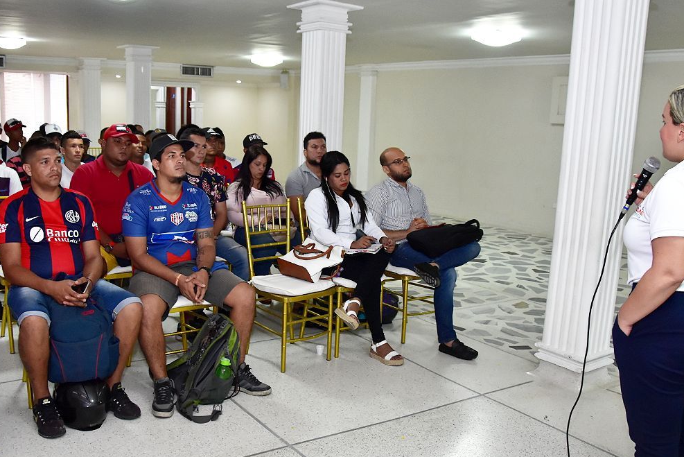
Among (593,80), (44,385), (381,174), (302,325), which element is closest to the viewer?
(44,385)

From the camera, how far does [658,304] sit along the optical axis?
7.01 feet

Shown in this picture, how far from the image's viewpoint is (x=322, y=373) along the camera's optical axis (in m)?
3.99

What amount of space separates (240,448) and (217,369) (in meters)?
0.45

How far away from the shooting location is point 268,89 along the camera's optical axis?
15.7 metres

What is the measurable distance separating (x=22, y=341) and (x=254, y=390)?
119cm

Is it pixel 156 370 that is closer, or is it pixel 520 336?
pixel 156 370

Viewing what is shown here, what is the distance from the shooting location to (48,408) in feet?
10.0

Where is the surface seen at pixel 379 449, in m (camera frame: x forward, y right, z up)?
(3.07, 0.17, -0.99)

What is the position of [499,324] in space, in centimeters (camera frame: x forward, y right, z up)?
(517, 117, -71)

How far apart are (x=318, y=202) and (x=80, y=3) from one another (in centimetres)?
334

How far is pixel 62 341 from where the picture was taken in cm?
303

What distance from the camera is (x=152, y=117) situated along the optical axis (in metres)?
16.0

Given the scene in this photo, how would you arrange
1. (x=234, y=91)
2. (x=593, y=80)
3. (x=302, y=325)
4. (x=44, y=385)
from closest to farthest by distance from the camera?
(x=44, y=385) < (x=593, y=80) < (x=302, y=325) < (x=234, y=91)

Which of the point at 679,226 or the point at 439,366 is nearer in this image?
the point at 679,226

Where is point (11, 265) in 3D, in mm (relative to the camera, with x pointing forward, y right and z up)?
(3166, -1546, -175)

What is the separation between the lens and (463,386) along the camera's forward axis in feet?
12.8

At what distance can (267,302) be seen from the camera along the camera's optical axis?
532 centimetres

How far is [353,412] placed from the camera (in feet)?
11.4

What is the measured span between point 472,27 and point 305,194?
3080mm

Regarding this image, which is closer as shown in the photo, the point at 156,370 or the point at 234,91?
the point at 156,370

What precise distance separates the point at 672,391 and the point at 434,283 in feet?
7.06

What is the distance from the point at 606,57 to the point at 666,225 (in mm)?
1811
